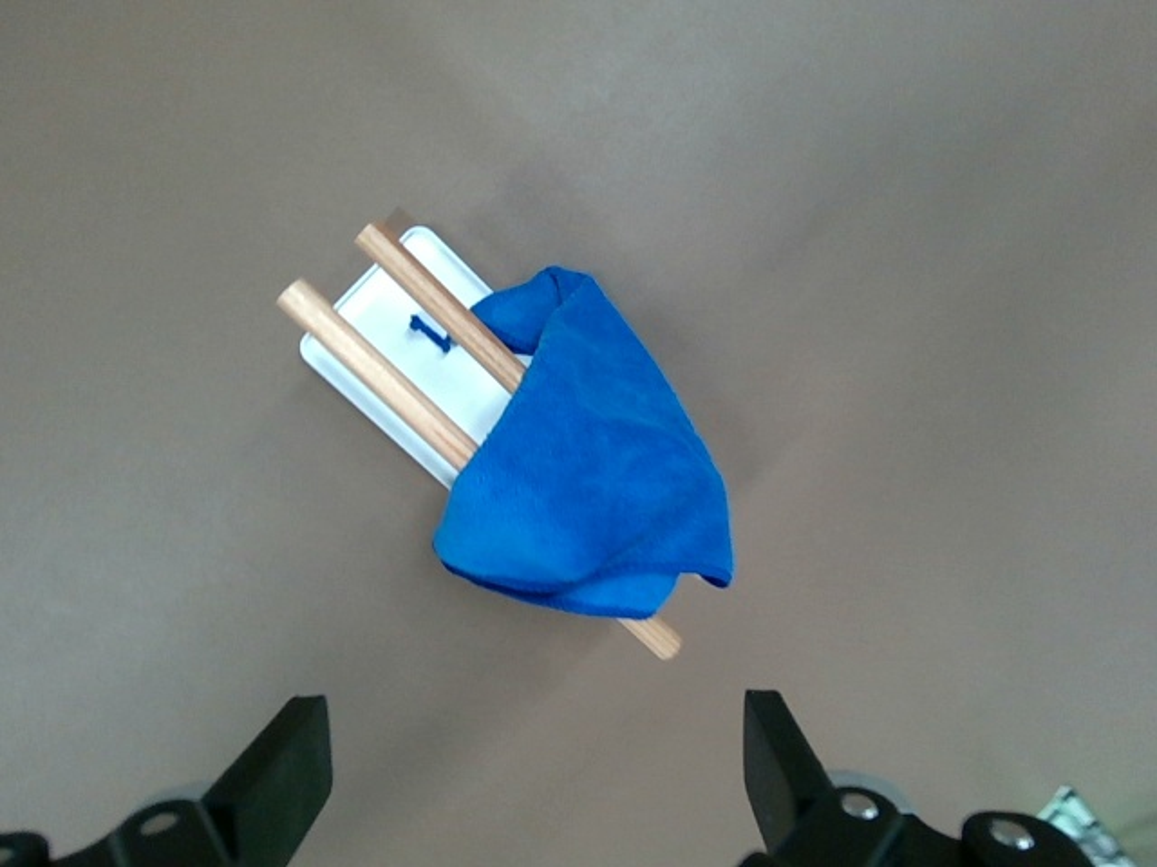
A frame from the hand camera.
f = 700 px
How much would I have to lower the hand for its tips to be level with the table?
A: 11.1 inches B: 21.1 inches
A: 11.1 inches

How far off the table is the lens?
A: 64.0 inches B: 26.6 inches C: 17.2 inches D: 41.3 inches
C: 17.2 inches

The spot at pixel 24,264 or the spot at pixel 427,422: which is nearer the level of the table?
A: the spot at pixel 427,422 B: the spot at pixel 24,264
B: the spot at pixel 24,264

